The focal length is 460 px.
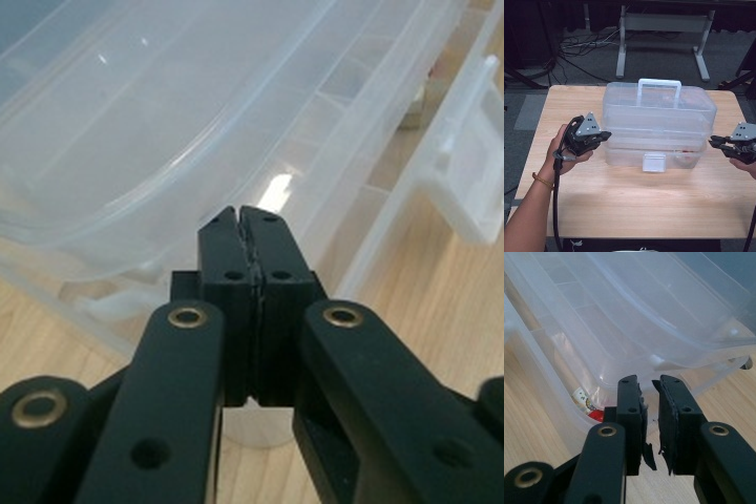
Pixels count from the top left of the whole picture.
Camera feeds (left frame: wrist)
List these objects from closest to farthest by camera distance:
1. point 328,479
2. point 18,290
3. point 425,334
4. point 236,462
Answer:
point 328,479
point 236,462
point 425,334
point 18,290

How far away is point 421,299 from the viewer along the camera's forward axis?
25.9 cm

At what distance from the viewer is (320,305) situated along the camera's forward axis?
0.083m

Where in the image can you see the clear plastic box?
[179,116]

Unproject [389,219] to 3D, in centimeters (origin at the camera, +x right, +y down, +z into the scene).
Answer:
(5.2, -1.2, 18.1)

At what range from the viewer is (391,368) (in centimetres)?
6.7

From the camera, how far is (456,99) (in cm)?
20.1

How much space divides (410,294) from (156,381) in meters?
0.222

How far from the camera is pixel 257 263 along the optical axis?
9.6cm

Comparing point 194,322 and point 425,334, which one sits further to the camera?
point 425,334

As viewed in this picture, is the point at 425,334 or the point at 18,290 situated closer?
the point at 425,334

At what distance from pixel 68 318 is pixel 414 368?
25.4cm

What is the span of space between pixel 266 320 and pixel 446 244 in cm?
21.8

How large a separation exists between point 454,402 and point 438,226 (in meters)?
0.241

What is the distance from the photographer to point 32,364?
26.3 cm

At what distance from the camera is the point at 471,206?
0.214m

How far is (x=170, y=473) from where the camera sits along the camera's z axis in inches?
1.91

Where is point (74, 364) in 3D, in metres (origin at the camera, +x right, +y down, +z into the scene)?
(-0.105, 0.067, 0.260)
